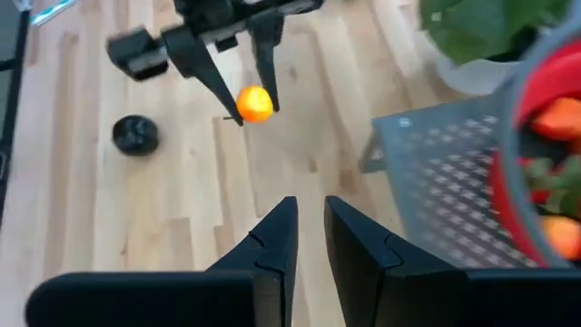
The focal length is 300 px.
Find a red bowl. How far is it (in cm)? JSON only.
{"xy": [554, 83], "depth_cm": 20.1}
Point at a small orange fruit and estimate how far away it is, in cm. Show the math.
Pixel: (255, 105)
Opposite edges: (255, 85), (255, 122)
Size in pixels = 122 - 85 = 37 px
True size ~ 2.9 cm
Depth = focal length * true size / size in pixels = 300 * 2.9 / 37 = 23.5 cm
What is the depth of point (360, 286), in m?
0.071
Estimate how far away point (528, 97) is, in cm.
19.8
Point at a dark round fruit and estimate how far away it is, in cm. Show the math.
Pixel: (136, 137)
Opposite edges: (135, 115), (135, 155)
Size in pixels = 155 - 115 = 40 px
True size ~ 5.3 cm
Depth = focal length * true size / size in pixels = 300 * 5.3 / 40 = 39.8 cm
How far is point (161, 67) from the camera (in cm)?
27.5
